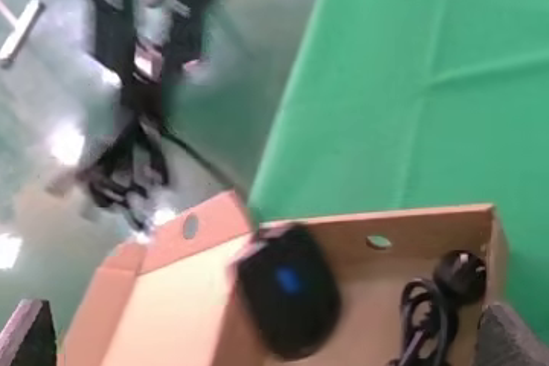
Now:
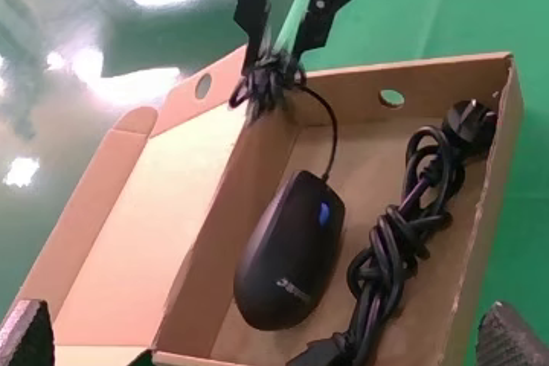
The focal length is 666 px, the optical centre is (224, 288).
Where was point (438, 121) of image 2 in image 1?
[428, 267]
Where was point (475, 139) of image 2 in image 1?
[467, 291]
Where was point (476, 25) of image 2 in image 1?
[454, 159]
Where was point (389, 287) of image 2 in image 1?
out of view
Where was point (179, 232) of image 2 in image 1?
out of view
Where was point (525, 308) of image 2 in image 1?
out of view
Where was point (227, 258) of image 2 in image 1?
out of view
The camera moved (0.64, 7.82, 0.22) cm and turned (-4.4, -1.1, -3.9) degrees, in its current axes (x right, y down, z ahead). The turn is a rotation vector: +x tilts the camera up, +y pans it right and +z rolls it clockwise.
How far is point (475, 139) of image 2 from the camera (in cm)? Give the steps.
Match in image 1: (467, 291)
Lens distortion: small
Without the rotation = (467, 291) rotated by (4.4, 1.1, 3.9) degrees = (483, 257)
Shift in y = 257 - 139 = 118 px
Pixels from centre = 257 - 288 = -31 px
Depth = (focal length * move down - pixels from centre * move ahead) / shift = (666 * 7.82 - (-31) * 0.22) / 118 = (5208.12 - (-6.82)) / 118 = 5214.94 / 118 = 44.2 cm
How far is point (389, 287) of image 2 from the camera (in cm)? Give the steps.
Match in image 1: out of view, so can't triangulate
Depth ≈ 41.7 cm
